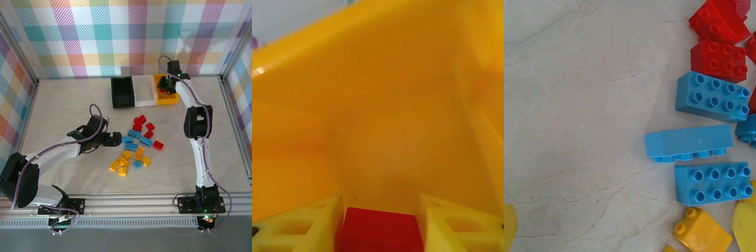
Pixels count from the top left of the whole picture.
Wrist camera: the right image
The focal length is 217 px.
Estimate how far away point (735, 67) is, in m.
0.198
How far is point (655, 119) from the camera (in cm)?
19.2
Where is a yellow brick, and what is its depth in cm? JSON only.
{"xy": [701, 234], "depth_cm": 17.4}
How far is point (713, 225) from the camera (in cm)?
17.8
